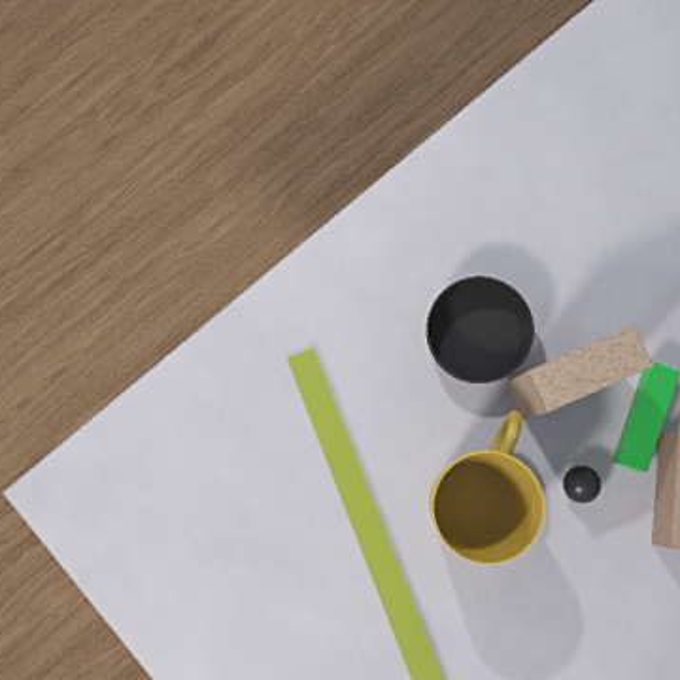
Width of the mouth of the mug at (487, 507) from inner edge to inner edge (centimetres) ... 7.9
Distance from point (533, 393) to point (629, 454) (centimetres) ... 11.8
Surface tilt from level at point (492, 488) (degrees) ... 0
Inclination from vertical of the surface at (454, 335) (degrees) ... 90
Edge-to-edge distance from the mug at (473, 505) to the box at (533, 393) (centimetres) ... 1.0
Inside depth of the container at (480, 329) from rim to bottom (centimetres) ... 3.3
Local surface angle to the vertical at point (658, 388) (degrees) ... 90
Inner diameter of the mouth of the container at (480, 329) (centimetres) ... 8.3
